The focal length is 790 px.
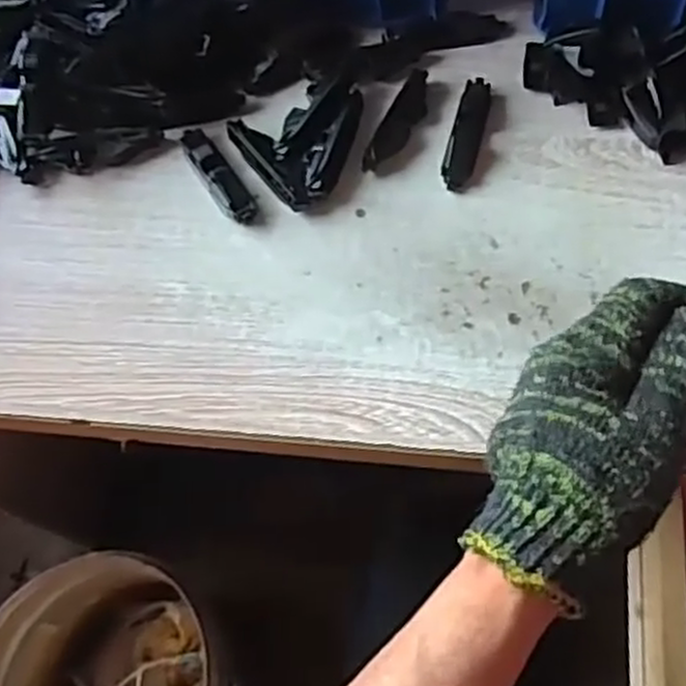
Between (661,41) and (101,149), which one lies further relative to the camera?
(101,149)

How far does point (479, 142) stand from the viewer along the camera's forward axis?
47.5cm

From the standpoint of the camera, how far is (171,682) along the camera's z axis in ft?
3.375

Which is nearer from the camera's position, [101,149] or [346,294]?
[346,294]

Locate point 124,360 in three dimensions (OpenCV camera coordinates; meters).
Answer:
(-0.119, 0.007, 0.455)

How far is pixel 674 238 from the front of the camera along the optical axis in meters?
0.434

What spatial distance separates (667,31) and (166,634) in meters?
0.884

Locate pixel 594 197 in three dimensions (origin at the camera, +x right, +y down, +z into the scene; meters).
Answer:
(0.150, -0.087, 0.452)

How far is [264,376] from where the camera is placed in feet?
1.440

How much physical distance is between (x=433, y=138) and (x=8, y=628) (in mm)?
751

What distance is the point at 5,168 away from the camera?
50.9cm

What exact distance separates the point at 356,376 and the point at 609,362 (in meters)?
0.151

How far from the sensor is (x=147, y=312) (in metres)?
0.466

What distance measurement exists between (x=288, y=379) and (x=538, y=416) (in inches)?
6.01

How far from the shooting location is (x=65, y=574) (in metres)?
0.970

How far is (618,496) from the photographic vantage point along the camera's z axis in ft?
1.013

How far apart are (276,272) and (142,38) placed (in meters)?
0.174

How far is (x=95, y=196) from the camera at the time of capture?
50.3 cm

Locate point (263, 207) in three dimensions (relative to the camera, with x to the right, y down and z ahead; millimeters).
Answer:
(-47, -83, 479)

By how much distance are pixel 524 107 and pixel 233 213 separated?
0.196 meters

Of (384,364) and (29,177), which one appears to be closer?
(384,364)
